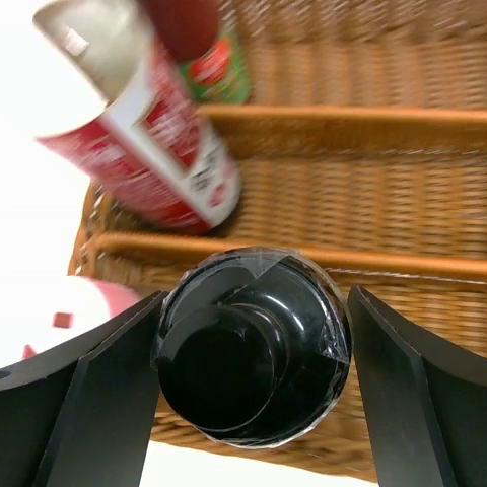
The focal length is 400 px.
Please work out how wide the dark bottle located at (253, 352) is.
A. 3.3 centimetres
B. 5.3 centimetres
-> B
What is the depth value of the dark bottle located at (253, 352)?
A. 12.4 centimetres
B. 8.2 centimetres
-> B
